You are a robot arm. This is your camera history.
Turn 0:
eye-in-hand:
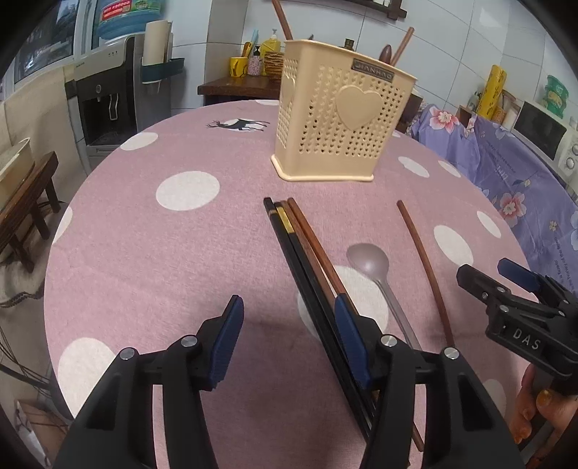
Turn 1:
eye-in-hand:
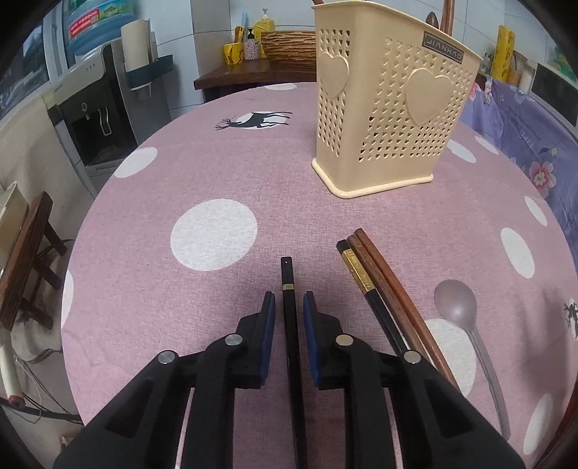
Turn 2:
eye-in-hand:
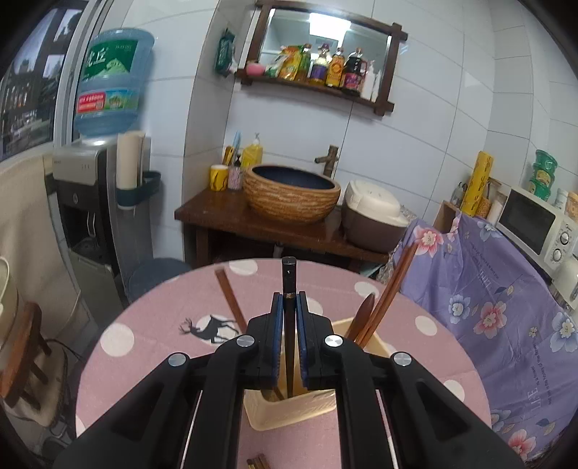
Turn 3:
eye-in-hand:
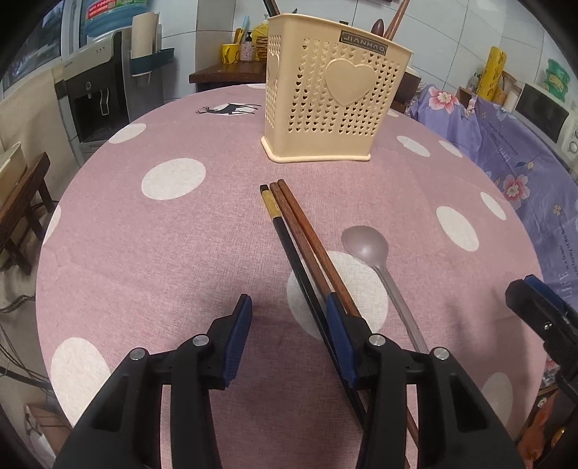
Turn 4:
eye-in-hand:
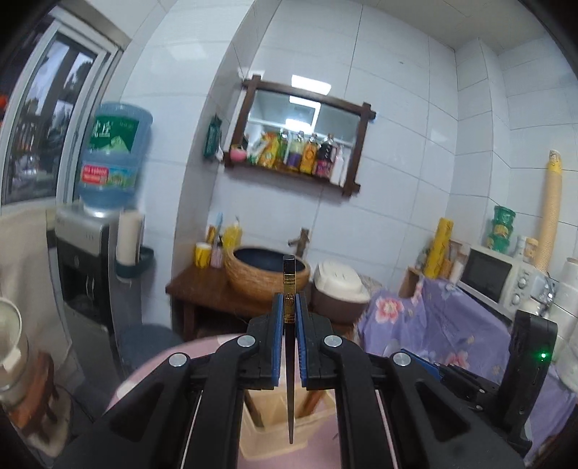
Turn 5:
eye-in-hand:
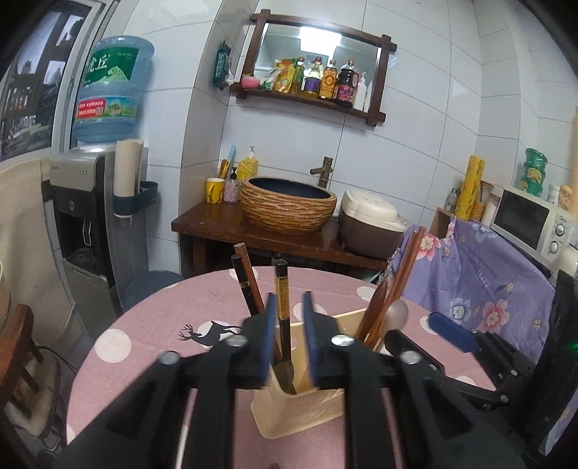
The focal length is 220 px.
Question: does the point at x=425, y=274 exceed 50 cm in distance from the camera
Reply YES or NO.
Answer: YES

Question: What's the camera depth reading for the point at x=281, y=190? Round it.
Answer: 100 cm

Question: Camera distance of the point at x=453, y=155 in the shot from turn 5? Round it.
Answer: 98 cm

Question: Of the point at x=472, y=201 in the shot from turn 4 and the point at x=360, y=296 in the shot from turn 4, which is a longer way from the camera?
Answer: the point at x=472, y=201 in the shot from turn 4

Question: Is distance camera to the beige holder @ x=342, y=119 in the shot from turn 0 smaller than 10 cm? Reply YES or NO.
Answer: NO

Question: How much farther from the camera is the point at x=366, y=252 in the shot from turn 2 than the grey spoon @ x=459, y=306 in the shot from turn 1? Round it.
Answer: 62 cm

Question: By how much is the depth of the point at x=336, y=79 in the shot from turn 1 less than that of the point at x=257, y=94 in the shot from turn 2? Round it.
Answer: 78 cm

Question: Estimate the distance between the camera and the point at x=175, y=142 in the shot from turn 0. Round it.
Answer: 28 cm

